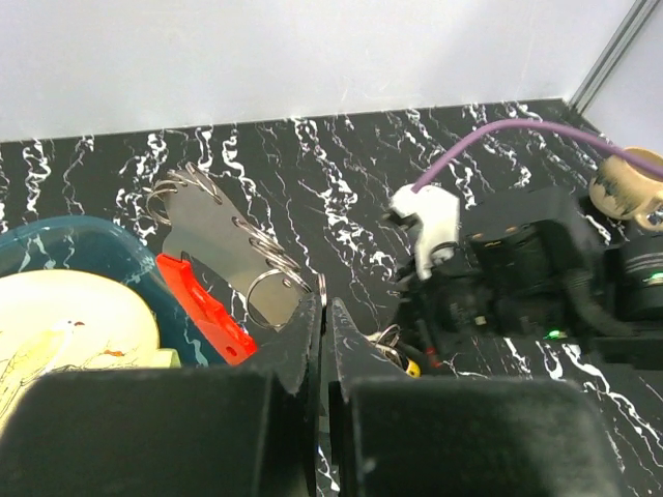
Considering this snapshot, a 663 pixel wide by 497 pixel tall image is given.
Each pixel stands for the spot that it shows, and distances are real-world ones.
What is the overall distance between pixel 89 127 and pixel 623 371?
2.584ft

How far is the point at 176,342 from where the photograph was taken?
16.59 inches

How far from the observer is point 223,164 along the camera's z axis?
23.70 inches

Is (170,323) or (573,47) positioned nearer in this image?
(170,323)

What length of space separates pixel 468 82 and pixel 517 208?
603mm

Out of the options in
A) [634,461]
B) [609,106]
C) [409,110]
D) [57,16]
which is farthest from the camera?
[609,106]

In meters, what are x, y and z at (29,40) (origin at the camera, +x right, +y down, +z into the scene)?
(-0.372, -0.259, 0.490)

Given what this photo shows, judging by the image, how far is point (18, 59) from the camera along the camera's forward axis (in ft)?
1.644

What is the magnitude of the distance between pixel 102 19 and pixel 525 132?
712 millimetres

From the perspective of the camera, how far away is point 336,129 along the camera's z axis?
691 mm

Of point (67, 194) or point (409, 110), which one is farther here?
point (409, 110)

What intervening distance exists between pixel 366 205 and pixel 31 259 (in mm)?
402

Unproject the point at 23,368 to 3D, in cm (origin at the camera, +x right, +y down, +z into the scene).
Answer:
(-27.1, 10.2, 35.0)

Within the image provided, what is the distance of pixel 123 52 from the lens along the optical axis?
1.746ft

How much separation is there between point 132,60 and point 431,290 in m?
0.504

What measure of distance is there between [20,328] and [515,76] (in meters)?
0.878

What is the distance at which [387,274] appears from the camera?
51.3 cm

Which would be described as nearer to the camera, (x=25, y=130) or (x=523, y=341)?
(x=523, y=341)

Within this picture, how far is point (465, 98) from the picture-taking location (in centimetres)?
79.5

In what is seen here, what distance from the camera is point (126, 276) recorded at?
1.375ft

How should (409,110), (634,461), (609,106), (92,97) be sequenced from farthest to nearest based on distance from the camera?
(609,106) → (409,110) → (92,97) → (634,461)

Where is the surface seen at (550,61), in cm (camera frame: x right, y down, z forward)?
(43.0, -37.7, 78.9)

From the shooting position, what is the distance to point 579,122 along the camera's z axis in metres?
0.820
